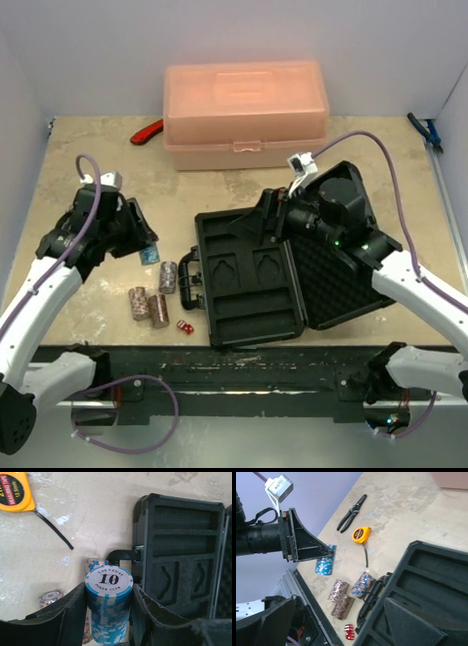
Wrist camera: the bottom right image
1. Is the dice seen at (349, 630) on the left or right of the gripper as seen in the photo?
right
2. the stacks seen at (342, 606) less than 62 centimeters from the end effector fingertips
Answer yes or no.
yes
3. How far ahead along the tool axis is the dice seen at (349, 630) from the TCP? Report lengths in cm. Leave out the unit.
9.7
